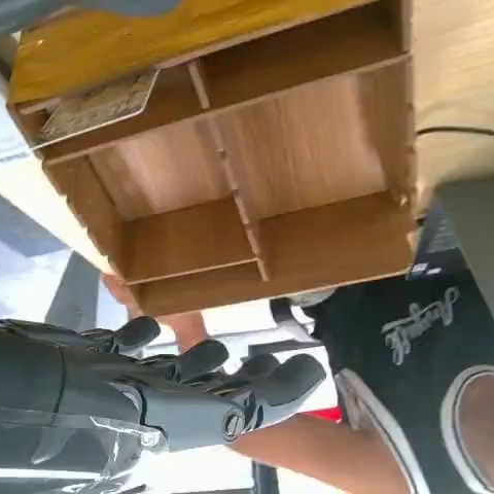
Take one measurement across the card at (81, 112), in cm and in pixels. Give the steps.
Real size ≈ 5.4 cm
Edges: (42, 126), (152, 88)
Size in pixels = √((152 − 42)² + (126 − 88)²) = 116 px
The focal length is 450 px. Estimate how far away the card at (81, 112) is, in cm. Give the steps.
Distance = focal length × real size / size in pixels = 450 × 5.4 / 116 = 20.9 cm
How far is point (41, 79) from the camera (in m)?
0.237
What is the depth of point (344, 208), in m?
0.316
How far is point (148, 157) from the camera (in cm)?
30.2
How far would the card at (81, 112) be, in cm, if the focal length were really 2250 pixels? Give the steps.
Distance = focal length × real size / size in pixels = 2250 × 5.4 / 116 = 104.7 cm
